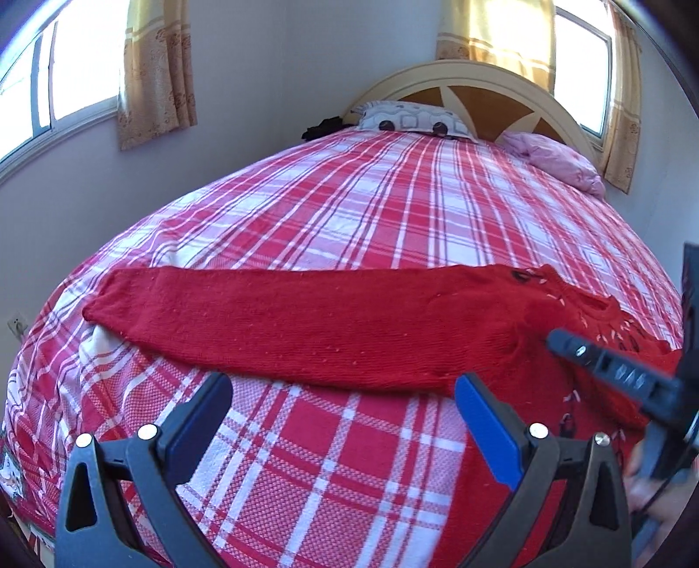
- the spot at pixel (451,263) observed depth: 11.7 inches
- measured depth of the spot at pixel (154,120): 28.4 inches
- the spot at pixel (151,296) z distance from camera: 8.8 inches
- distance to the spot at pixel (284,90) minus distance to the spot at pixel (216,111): 17.7 inches
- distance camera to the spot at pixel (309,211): 14.9 inches
